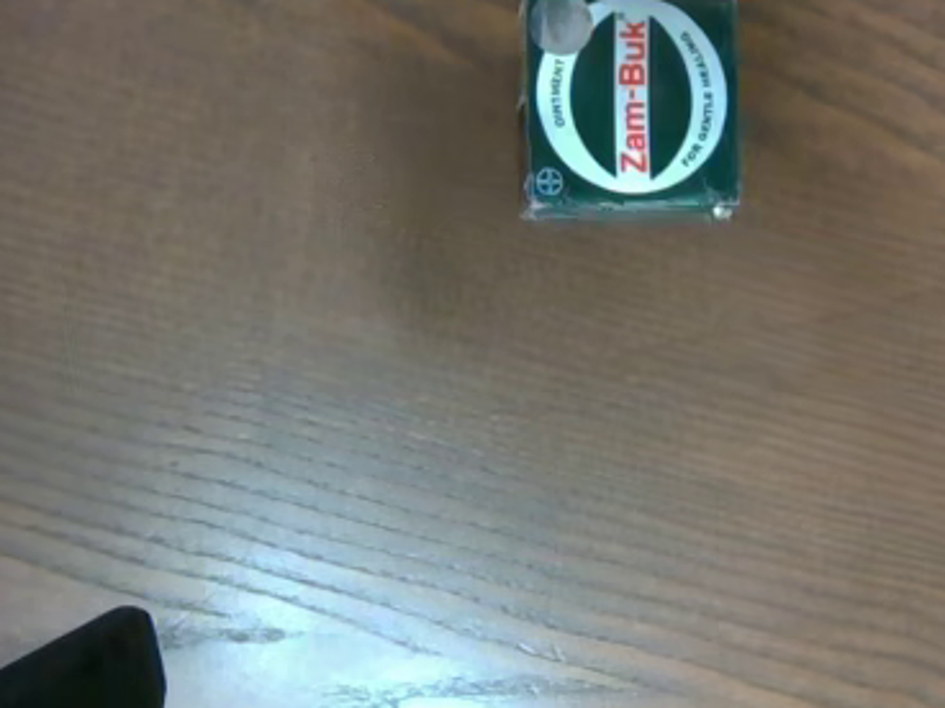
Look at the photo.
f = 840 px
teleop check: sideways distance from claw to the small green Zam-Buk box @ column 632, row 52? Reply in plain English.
The side-to-side move that centers the gripper on the small green Zam-Buk box @ column 632, row 52 is 2.0 cm to the right.
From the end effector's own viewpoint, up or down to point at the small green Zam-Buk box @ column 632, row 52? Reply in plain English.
In image space, the end effector points at the small green Zam-Buk box @ column 632, row 52 after moving up.
